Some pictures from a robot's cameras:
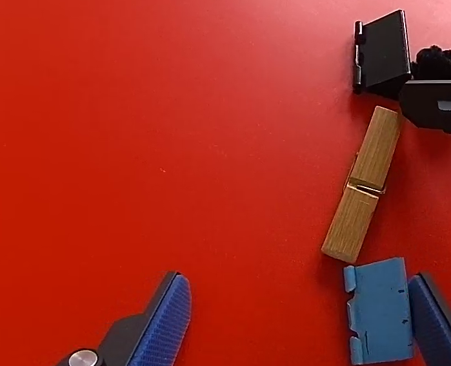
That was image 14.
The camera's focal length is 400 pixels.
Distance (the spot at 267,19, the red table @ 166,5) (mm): 53
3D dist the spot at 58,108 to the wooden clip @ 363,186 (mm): 132
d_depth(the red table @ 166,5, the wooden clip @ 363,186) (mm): 57
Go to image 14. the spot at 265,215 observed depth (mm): 136
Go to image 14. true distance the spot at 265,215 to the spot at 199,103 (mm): 55
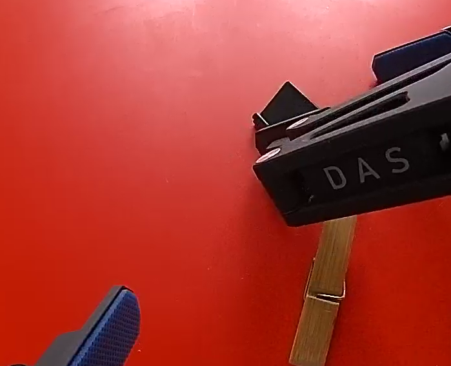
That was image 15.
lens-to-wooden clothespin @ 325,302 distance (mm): 131
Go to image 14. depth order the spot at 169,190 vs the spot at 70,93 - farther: spot at 70,93
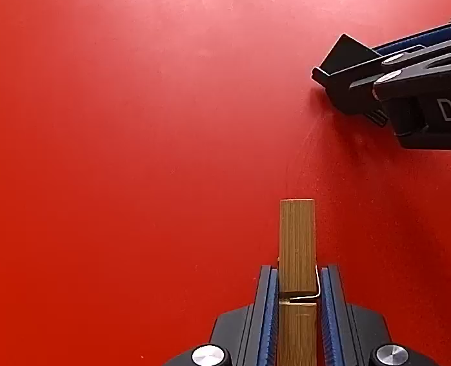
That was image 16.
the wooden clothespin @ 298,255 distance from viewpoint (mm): 121
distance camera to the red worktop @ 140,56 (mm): 192
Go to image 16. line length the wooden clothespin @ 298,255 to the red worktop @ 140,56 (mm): 130
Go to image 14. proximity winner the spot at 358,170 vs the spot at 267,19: spot at 358,170
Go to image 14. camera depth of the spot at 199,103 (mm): 159
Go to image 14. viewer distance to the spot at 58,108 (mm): 165
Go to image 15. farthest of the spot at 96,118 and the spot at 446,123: spot at 96,118
